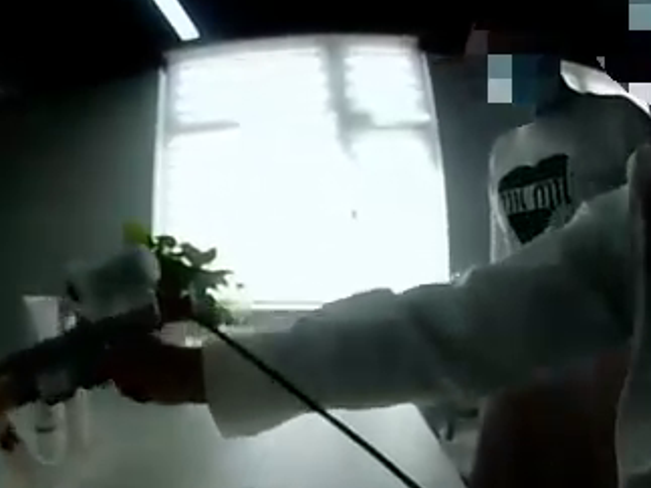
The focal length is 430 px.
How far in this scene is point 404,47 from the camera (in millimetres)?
2795

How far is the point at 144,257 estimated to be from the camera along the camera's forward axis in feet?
1.140

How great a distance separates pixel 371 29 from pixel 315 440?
293.6cm

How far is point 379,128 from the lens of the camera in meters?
2.694

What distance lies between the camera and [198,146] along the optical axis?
2.691 m

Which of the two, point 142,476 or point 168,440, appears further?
point 168,440

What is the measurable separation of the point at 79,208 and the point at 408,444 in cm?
262.9

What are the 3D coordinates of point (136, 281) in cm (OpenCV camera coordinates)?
(-16.1, 2.9, 34.0)

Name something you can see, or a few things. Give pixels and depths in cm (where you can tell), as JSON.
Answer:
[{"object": "black cable", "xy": [371, 450]}, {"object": "white sleeve", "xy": [432, 337], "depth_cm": 30.7}]

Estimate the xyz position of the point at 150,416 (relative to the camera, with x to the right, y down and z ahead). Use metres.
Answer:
(-0.261, 0.256, 0.567)

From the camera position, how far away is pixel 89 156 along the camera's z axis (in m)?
2.516

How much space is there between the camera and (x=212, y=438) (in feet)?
1.599

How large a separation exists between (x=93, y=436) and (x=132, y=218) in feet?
7.358

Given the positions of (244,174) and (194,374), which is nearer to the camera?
(194,374)

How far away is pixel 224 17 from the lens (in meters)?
2.776

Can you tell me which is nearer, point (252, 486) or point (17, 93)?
point (252, 486)

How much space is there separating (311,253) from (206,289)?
1569 millimetres

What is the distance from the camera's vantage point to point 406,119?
8.878 ft
